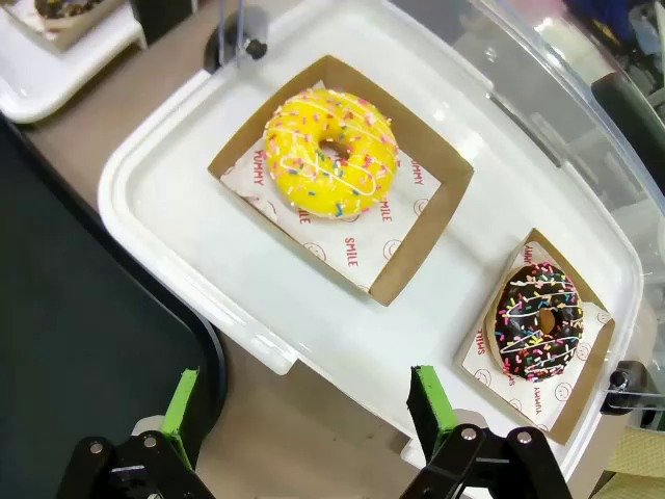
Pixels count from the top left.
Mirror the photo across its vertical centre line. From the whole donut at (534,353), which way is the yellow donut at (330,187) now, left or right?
right
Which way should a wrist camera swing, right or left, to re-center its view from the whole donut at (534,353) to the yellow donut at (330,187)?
left
